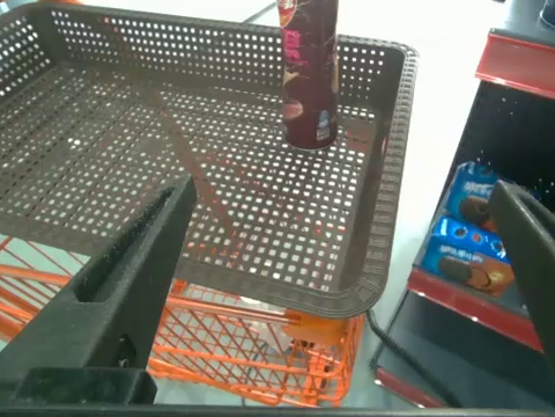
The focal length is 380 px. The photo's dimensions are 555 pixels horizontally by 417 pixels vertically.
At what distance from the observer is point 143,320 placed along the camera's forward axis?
0.309 feet

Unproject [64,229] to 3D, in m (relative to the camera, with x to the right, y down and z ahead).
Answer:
(-0.182, 0.019, 0.341)

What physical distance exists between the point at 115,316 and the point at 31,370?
1.7cm

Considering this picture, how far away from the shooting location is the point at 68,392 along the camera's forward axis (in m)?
0.065

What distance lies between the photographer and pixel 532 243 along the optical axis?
0.098 meters

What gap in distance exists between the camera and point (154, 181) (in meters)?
0.420

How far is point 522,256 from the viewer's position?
103 millimetres

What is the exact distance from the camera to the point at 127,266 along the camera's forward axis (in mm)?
92

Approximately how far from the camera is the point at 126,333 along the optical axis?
8.6cm

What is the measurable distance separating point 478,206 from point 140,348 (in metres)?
0.692

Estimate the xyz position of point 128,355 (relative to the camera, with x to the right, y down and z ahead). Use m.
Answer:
(-0.033, 0.033, 0.087)

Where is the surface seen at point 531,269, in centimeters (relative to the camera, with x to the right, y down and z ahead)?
(7.1, 1.7, 9.9)

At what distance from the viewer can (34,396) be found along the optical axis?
0.211 feet

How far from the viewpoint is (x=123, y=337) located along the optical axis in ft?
0.277
